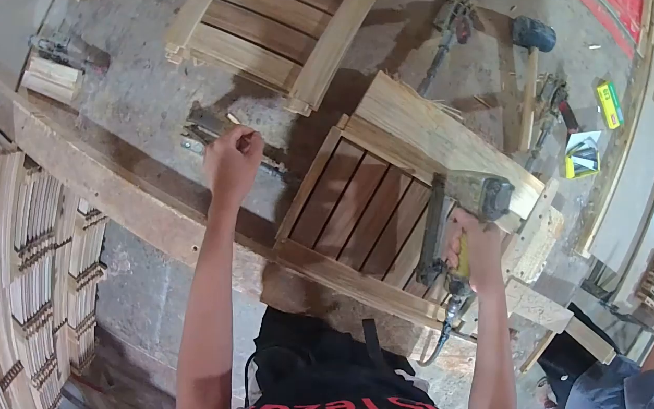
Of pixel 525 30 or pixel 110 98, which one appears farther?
pixel 110 98

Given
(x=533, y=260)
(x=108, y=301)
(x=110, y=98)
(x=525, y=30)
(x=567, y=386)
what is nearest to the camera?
(x=525, y=30)

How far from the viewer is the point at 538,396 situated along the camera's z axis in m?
1.69

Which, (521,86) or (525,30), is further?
(521,86)

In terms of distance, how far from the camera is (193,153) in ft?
1.92

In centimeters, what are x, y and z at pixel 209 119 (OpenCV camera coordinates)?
(-22.9, -16.2, 57.5)

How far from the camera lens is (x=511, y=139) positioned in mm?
602

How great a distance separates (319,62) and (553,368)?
3.840 feet

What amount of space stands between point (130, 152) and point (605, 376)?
4.710 ft

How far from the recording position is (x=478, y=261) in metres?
0.42

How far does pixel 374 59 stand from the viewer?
55.8 centimetres

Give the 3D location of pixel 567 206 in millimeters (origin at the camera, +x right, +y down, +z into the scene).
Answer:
(604, 4, 646)

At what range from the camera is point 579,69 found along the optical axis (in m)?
0.57

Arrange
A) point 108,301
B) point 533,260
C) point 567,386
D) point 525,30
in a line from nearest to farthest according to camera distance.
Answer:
point 525,30, point 533,260, point 567,386, point 108,301

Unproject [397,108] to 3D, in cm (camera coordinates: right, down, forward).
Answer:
(12.0, -16.9, 53.8)

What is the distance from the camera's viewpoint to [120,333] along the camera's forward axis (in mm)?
1441

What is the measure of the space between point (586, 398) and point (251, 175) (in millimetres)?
1102

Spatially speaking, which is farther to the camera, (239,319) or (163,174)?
(239,319)

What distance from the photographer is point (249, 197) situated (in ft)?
2.00

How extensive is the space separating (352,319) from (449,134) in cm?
40.4

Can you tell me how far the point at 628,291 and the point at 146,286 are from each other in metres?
2.05

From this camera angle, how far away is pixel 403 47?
55.8 centimetres

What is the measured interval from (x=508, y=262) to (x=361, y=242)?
1.107ft
